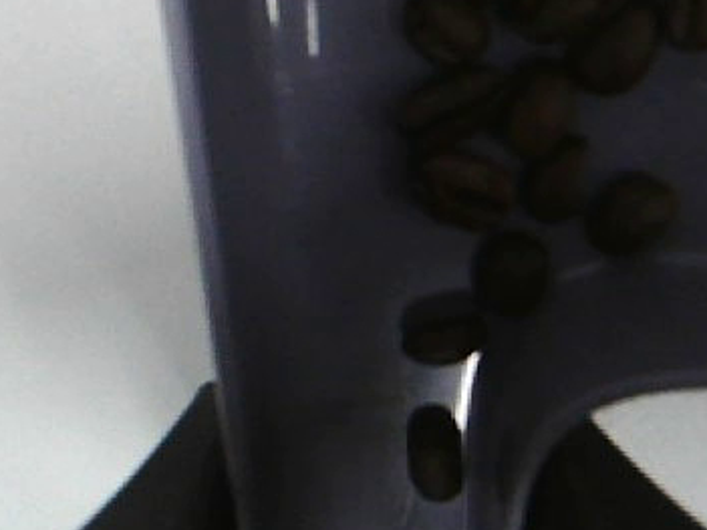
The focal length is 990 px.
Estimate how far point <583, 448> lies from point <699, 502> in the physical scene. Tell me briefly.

Just about 1.4in.

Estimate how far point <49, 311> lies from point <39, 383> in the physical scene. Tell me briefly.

Just about 0.4in.

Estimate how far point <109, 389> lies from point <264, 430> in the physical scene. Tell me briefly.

Just about 0.8in.

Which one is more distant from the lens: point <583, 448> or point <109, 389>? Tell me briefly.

Point <109, 389>.

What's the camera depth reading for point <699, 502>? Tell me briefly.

Roughly 4.9in.

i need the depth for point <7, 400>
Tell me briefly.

Its depth is about 5.1in.

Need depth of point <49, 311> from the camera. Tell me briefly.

About 4.8in.

